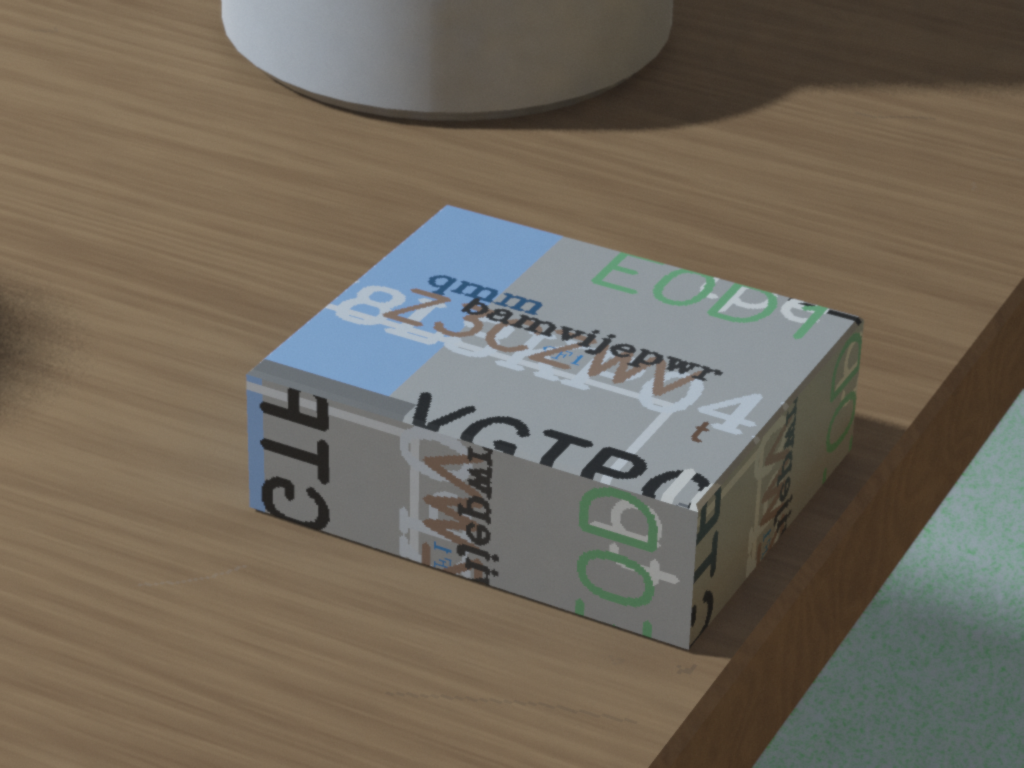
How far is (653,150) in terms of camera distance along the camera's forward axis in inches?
25.28

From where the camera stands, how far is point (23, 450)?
53.4cm

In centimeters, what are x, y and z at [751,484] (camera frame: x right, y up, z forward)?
(4.0, -1.7, 49.3)

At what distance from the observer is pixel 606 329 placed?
0.519 metres

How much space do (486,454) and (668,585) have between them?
3.7cm

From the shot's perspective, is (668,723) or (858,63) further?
(858,63)

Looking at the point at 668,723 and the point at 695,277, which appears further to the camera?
the point at 695,277

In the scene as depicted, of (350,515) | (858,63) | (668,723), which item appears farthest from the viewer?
(858,63)

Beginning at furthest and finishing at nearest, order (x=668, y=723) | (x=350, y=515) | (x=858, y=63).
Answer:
(x=858, y=63)
(x=350, y=515)
(x=668, y=723)

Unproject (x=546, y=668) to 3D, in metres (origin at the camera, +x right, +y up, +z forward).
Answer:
(0.006, -0.046, 0.483)

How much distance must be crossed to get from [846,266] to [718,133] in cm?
6.3

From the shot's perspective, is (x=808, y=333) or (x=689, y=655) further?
(x=808, y=333)

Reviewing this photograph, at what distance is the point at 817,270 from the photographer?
598 mm

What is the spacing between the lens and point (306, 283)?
0.589 metres

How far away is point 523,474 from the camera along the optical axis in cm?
48.6

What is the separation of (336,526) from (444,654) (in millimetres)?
38

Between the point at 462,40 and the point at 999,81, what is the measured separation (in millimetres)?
127

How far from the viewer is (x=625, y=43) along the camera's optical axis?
65.8 centimetres

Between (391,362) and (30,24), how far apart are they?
218 millimetres

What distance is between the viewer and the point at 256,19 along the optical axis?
0.658 meters

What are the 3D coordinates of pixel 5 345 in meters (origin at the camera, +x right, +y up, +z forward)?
(-0.096, 0.007, 0.566)

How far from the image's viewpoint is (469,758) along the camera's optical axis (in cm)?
46.2

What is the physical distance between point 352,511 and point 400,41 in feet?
0.531
